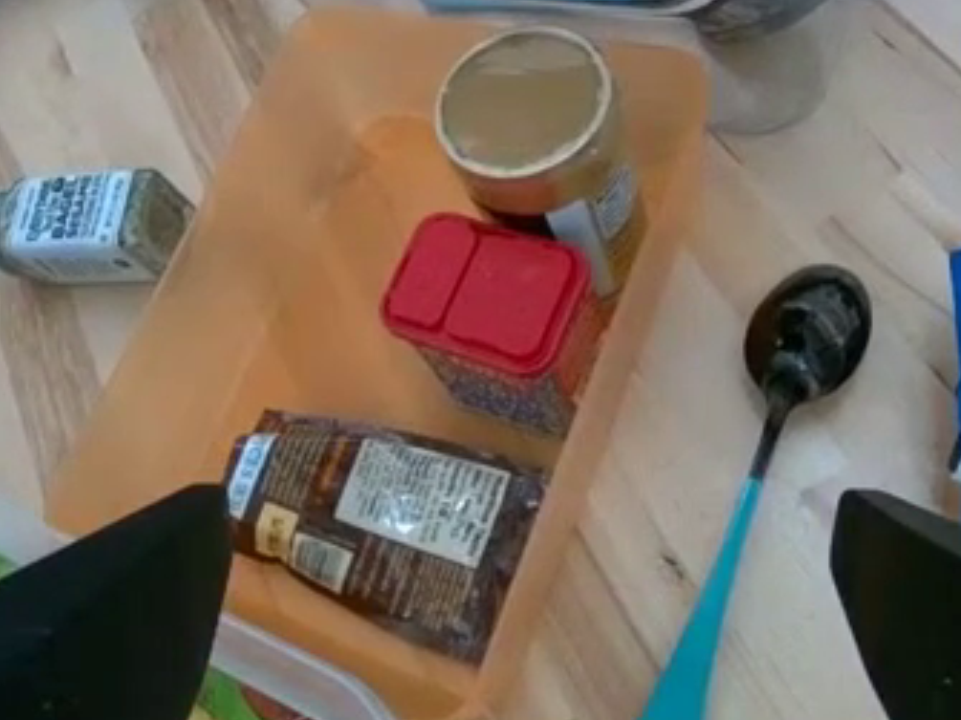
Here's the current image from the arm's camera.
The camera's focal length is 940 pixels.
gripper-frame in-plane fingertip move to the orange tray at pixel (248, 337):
left 102 mm, down 83 mm
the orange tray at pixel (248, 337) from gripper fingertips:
335 mm
